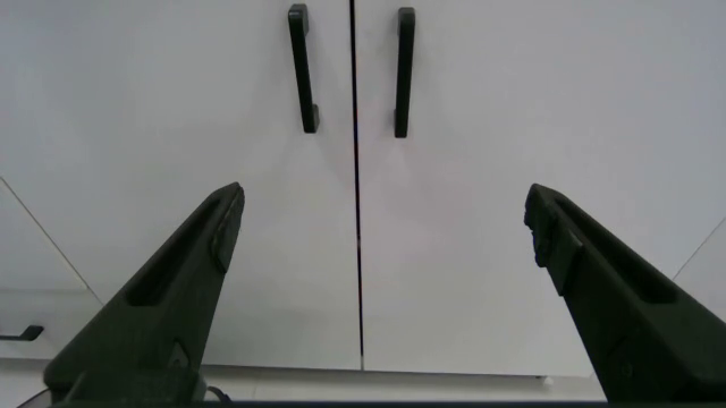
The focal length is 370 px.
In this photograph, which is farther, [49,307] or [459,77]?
[49,307]

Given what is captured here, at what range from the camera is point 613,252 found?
9.2 centimetres

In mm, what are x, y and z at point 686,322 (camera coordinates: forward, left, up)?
(71, -63, -23)

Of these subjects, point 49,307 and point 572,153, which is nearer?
point 572,153

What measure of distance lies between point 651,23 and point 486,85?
123mm

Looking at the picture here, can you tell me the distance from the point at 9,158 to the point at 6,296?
0.28 m

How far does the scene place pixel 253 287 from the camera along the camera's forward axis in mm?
485

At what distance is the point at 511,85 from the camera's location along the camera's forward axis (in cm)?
30.5

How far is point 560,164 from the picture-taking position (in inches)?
13.69

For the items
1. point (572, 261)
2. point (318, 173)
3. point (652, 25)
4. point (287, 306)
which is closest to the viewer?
point (572, 261)

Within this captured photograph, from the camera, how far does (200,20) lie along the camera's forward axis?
291mm

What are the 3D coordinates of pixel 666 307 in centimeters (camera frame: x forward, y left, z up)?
(7.5, -6.2, -2.1)

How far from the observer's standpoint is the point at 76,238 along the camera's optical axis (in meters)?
0.45

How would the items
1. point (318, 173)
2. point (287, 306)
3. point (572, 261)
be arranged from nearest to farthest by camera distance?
point (572, 261) < point (318, 173) < point (287, 306)

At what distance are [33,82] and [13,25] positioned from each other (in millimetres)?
49

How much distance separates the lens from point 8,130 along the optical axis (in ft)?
1.17

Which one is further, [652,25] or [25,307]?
[25,307]

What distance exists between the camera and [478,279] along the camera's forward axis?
456 mm

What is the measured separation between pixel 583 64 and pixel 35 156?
1.713 feet

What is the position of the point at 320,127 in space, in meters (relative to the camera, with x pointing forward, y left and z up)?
(0.343, 0.039, 0.073)

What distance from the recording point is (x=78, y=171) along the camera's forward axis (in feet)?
1.26

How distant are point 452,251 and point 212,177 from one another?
0.904ft

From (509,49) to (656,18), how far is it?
0.343ft
